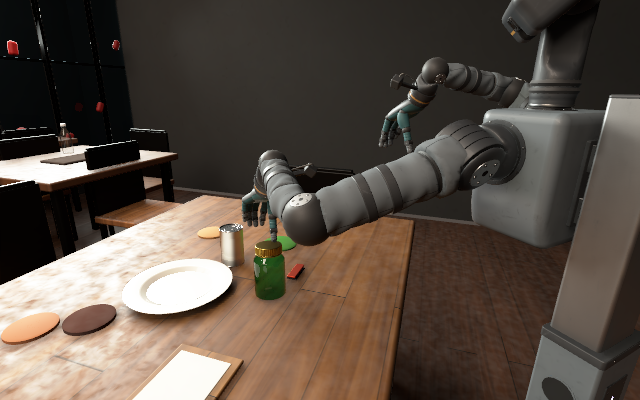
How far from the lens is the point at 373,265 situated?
3.336 feet

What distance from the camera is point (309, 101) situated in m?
3.644

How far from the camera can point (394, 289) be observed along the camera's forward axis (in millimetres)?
896

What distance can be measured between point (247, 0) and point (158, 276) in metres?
3.475

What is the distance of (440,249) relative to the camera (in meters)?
2.853

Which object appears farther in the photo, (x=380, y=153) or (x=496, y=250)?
(x=380, y=153)

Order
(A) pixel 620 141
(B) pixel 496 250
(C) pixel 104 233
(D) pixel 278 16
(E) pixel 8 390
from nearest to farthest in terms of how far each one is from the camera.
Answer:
(A) pixel 620 141, (E) pixel 8 390, (C) pixel 104 233, (B) pixel 496 250, (D) pixel 278 16

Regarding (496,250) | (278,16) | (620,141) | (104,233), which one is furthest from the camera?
(278,16)

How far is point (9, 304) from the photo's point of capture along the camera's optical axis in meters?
0.805

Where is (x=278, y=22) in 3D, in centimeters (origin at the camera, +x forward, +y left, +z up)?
(350.8, 42.4, 181.2)

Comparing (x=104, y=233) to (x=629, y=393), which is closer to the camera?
(x=629, y=393)

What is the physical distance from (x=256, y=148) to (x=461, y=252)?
2458 millimetres

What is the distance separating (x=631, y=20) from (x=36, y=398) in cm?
398.7

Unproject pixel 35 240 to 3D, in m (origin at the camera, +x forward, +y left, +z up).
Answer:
(1.379, 1.141, -0.162)

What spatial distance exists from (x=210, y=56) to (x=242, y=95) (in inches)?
21.94

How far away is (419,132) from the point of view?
3.398 metres

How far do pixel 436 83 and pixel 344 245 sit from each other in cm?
57.2

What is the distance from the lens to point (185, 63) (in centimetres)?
395.7

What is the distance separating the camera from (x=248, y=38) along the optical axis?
365.0 centimetres

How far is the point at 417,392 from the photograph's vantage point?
1.491 meters

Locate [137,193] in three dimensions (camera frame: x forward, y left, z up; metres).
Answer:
(2.453, 1.302, 0.046)

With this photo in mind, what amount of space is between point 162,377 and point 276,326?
0.236m

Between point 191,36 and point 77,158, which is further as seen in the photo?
point 191,36
